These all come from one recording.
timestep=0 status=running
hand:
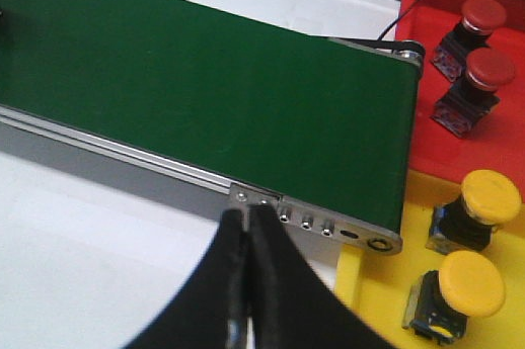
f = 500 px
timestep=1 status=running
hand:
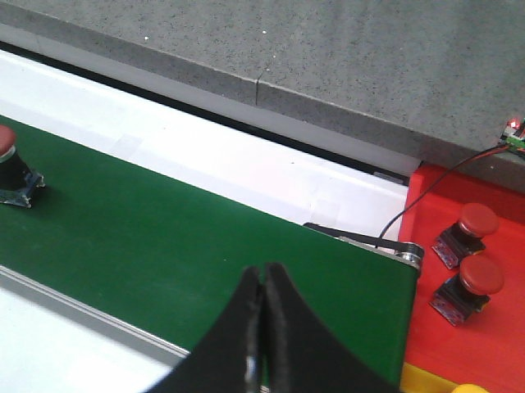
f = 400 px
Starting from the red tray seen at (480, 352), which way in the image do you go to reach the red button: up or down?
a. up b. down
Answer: a. up
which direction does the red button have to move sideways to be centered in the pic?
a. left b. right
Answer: a. left
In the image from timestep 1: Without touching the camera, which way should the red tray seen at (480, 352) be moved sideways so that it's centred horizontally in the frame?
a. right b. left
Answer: b. left
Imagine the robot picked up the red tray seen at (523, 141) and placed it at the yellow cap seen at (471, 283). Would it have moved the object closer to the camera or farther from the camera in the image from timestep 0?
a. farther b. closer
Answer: b. closer
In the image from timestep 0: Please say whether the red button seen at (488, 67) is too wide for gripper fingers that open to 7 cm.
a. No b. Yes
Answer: a. No
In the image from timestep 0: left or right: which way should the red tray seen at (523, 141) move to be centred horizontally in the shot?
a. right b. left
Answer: b. left
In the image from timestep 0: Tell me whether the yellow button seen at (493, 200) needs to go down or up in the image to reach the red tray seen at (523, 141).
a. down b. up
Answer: b. up
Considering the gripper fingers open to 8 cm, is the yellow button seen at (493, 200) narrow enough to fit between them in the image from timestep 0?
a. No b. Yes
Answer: b. Yes
